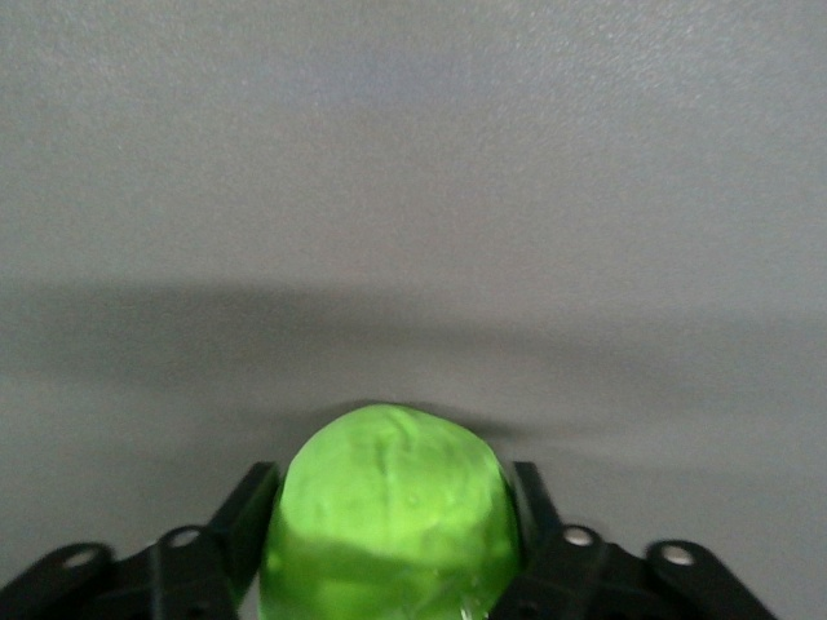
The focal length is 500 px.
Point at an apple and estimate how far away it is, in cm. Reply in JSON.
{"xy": [388, 510], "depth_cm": 11.8}
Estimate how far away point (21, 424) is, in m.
0.167
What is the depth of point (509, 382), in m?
0.164
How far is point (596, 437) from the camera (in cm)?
16.9
